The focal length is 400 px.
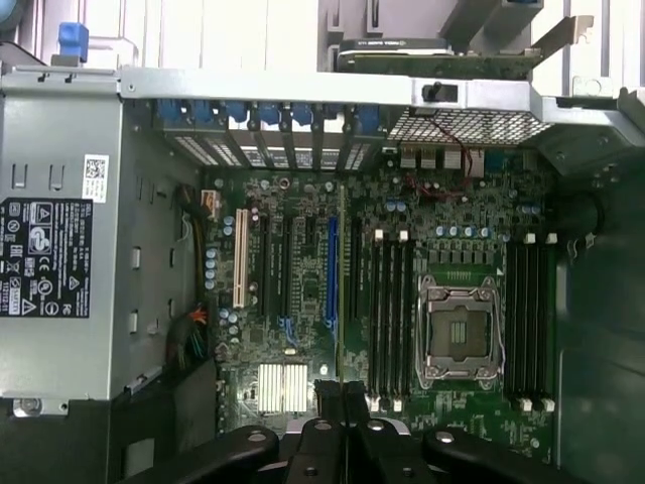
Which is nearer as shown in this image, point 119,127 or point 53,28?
point 119,127

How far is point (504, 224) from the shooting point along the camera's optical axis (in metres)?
0.37

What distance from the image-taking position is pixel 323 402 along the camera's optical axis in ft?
0.43

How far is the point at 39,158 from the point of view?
21.4 centimetres

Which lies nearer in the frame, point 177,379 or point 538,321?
point 177,379

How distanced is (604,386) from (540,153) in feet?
0.64

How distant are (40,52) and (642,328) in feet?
1.83

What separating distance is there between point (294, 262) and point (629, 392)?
0.27 metres

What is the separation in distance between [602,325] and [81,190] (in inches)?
14.82

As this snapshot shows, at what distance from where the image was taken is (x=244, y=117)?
0.25m

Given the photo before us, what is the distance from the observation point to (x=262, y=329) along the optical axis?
35.9 centimetres

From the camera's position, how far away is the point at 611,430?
0.30 metres

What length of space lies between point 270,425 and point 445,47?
1.147 ft

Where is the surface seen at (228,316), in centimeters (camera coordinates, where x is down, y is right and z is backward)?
(6.2, -8.3, -35.3)

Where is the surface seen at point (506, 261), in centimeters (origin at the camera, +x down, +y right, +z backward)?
(1.4, 17.1, -36.6)

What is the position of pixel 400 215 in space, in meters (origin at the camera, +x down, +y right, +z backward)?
(-0.029, 0.072, -0.365)

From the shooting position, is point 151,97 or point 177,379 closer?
point 151,97

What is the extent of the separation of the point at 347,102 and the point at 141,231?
0.15m

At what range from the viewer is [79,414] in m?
0.21

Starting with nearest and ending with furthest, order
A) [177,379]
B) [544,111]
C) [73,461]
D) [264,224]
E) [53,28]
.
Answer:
[73,461]
[544,111]
[177,379]
[264,224]
[53,28]

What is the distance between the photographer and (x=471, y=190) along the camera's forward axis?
36.7cm

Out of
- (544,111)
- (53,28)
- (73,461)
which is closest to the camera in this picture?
(73,461)

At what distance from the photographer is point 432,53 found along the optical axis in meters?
0.31
